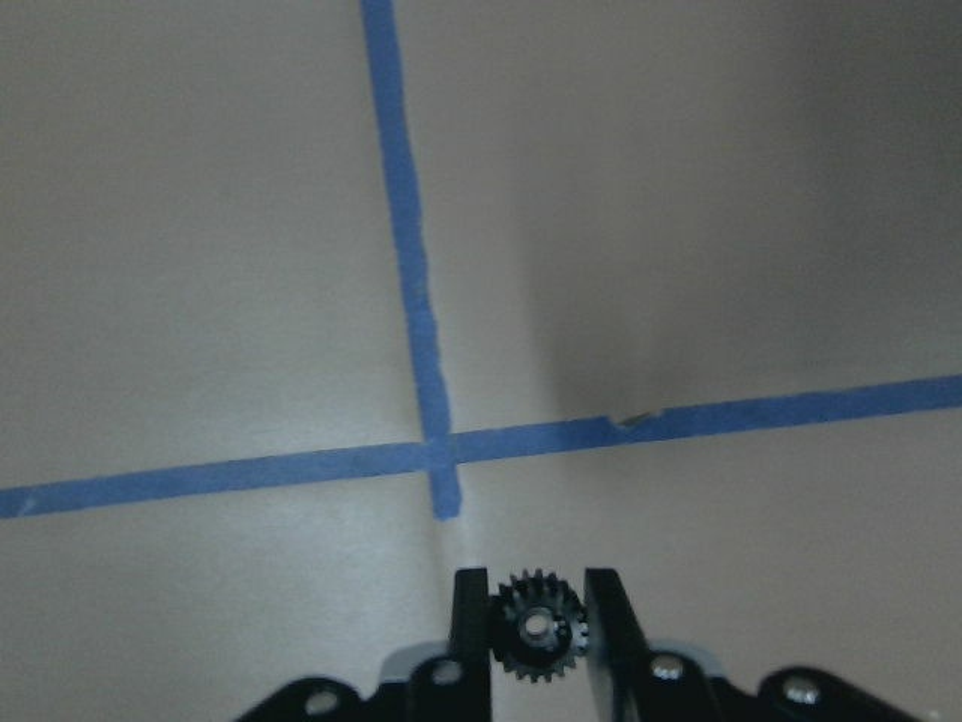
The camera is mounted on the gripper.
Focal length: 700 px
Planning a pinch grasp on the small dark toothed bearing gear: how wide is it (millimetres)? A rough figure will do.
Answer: 18mm
